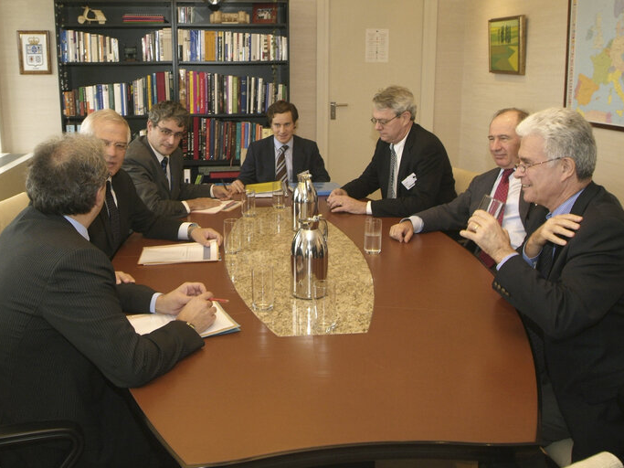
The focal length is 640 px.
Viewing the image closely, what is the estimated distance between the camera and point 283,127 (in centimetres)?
447

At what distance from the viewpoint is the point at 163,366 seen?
1622 millimetres

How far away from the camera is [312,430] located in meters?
1.37

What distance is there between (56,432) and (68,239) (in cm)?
50

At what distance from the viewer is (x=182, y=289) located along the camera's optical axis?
6.80 feet

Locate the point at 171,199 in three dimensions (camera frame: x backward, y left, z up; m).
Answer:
(-3.93, 0.86, 0.21)

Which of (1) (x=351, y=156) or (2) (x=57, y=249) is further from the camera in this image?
(1) (x=351, y=156)

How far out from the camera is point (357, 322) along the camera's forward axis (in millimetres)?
1949

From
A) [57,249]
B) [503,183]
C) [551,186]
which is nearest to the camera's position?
[57,249]

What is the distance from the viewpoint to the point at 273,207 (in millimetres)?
3722

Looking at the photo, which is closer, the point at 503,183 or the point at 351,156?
the point at 503,183

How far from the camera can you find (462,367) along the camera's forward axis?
65.2 inches

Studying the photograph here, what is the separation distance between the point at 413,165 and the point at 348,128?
8.91ft

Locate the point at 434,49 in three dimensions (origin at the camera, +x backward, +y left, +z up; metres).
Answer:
(-6.37, -1.22, 1.83)

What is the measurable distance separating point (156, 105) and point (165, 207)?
686mm

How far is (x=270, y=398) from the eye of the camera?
150 cm

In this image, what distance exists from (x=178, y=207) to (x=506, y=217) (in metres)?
1.73

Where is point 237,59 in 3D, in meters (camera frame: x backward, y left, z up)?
(-5.74, 0.66, 1.56)

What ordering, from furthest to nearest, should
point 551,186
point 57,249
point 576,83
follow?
point 576,83
point 551,186
point 57,249

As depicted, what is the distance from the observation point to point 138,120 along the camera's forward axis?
5987 millimetres

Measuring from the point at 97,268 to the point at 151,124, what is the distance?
2194 millimetres

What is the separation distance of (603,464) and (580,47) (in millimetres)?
4161

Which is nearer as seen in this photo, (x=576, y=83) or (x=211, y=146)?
(x=576, y=83)
